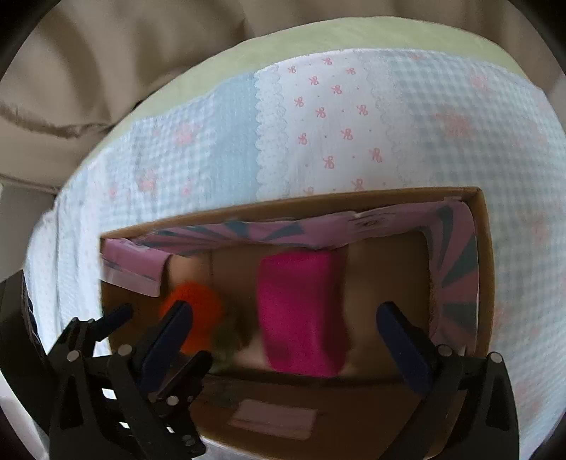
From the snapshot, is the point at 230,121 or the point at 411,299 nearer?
the point at 411,299

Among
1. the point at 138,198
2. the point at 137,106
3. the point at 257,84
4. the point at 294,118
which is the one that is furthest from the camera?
the point at 137,106

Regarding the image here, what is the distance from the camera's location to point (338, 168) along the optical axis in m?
0.199

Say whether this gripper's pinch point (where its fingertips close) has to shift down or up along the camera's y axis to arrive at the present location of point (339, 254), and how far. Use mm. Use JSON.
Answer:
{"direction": "up", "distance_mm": 26}

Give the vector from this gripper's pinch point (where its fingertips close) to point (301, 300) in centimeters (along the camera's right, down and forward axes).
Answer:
(1.3, 0.7, 2.7)

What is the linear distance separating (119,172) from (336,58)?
441 millimetres

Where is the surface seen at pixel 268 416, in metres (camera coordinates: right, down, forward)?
(-0.012, 0.143, 0.136)

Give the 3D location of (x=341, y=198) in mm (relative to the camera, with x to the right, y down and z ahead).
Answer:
(27, -20, 98)

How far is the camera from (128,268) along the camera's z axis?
202mm

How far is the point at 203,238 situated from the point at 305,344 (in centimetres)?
11.7

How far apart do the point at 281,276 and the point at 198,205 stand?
150 mm

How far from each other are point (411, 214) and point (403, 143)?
120 millimetres

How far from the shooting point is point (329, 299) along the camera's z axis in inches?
6.05

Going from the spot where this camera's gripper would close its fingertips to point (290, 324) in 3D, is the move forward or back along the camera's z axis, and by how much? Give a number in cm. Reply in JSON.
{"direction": "forward", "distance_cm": 2.8}

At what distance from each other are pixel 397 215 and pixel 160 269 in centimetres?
26.0

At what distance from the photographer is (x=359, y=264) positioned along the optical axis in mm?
177

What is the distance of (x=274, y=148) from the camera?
224mm

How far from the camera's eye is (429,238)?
0.480ft

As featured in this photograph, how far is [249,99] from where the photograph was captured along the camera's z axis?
0.243 m

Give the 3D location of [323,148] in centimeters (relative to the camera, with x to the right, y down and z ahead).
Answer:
(4.1, -9.4, 20.5)

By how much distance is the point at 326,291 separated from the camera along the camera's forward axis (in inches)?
6.01

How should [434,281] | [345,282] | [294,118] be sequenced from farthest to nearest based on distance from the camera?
1. [294,118]
2. [345,282]
3. [434,281]

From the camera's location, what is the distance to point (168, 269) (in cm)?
25.2

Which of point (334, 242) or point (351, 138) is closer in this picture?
point (334, 242)

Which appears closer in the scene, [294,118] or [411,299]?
[411,299]

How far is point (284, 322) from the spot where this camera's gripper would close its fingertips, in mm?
39

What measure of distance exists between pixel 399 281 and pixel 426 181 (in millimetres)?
98
